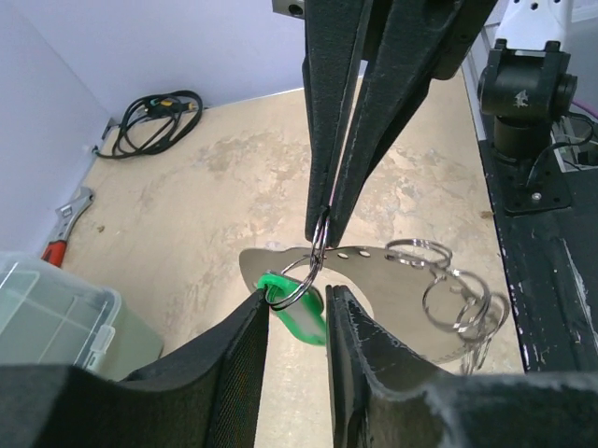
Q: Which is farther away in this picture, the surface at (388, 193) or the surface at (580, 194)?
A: the surface at (388, 193)
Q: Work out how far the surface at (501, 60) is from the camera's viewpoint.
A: 38.4 centimeters
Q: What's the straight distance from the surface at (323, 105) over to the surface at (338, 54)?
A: 1.4 centimeters
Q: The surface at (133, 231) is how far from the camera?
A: 65.6 centimeters
